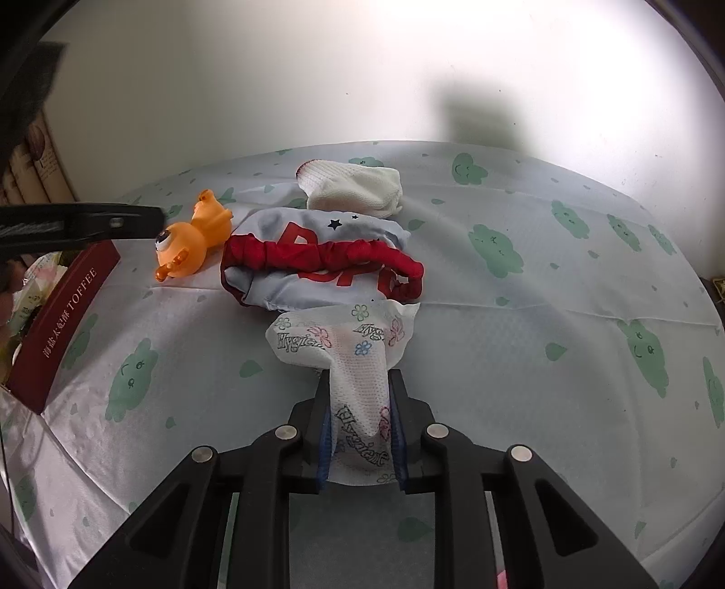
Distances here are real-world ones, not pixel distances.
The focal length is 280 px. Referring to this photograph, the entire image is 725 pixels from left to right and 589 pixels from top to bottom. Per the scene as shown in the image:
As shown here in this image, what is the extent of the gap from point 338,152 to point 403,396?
35.2 centimetres

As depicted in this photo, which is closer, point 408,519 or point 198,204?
point 408,519

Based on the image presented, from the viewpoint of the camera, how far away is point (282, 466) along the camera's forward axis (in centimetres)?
6.6

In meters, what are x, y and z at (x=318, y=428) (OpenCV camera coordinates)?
(-0.013, 0.037, 0.079)

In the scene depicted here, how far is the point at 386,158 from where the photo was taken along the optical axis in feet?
1.035

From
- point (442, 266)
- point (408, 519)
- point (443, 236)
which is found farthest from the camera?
point (443, 236)

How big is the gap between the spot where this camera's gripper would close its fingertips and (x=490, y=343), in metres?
0.073

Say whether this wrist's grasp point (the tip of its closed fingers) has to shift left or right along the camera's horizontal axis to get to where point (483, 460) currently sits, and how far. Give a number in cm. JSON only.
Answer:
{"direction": "right", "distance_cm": 3.4}

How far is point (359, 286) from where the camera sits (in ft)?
0.504

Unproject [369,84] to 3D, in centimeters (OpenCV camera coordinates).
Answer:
(1.0, -29.6, 28.2)

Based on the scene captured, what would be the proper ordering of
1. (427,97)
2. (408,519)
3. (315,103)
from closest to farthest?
1. (408,519)
2. (427,97)
3. (315,103)

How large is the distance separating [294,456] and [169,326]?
15.9cm

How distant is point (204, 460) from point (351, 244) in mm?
133

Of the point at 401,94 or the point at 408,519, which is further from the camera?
the point at 401,94

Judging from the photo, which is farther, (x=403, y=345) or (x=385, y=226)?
(x=385, y=226)

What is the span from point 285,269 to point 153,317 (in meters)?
0.127

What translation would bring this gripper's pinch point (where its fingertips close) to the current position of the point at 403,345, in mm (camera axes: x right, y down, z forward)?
(19, -19, 0)

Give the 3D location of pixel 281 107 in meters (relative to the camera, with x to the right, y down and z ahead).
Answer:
(-0.118, -0.297, 0.321)

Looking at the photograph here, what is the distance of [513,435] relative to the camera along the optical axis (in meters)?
0.107

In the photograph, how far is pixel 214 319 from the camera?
0.170m

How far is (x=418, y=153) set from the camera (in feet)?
1.034

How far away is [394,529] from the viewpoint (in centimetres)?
8.7

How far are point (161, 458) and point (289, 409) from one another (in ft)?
0.275

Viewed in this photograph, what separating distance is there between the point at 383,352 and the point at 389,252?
0.064 m

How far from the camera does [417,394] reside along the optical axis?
0.418ft

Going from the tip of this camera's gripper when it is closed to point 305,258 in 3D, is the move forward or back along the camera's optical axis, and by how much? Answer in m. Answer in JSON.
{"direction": "forward", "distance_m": 0.032}

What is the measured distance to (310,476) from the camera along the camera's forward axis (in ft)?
0.211
